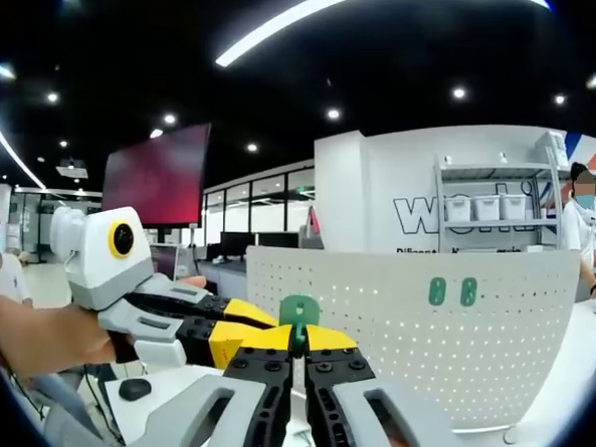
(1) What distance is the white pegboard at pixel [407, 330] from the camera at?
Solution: ~27.7 centimeters
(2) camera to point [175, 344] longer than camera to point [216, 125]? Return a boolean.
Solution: false
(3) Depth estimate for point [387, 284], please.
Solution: ~30.6 centimeters
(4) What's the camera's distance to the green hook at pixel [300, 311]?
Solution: ~11.8 centimeters
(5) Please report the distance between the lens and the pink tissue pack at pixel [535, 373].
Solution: The camera can't see the pink tissue pack from here.
